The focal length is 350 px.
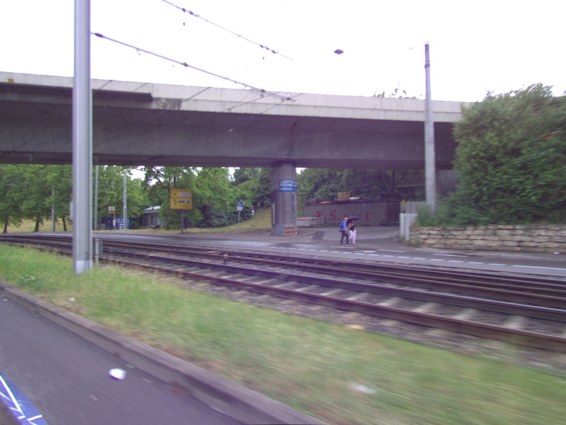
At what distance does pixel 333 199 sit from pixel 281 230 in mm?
23795

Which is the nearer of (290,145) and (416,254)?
(416,254)

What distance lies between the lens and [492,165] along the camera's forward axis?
17.7 metres

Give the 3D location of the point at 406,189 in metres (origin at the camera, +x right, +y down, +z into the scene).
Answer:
(18.15, -3.27, 51.59)

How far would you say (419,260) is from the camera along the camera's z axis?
14.6m

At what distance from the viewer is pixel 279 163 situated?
3100 cm

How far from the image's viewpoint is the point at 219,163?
98.9 feet

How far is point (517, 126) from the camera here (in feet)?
58.5

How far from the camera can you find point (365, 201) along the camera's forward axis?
40044 millimetres

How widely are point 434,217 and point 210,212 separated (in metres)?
43.4

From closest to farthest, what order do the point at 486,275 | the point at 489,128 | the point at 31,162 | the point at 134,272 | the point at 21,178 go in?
the point at 486,275 → the point at 134,272 → the point at 489,128 → the point at 31,162 → the point at 21,178

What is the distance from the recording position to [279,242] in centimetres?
2767

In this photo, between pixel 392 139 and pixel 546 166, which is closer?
pixel 546 166

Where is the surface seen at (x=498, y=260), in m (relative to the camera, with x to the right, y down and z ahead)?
(9.36, 2.01, 15.25)

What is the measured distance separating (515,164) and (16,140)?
3090cm

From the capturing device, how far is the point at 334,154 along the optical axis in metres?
30.1

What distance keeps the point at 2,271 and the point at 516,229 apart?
66.3 feet

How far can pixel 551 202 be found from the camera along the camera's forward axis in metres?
16.9

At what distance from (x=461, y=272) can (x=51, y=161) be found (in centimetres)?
2967

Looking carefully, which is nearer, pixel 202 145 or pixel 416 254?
pixel 416 254

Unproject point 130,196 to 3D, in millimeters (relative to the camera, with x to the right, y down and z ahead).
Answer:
(-25647, -2583, 59598)

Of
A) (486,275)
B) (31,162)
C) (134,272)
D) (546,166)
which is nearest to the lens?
(486,275)

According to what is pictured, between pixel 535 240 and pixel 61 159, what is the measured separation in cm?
3085
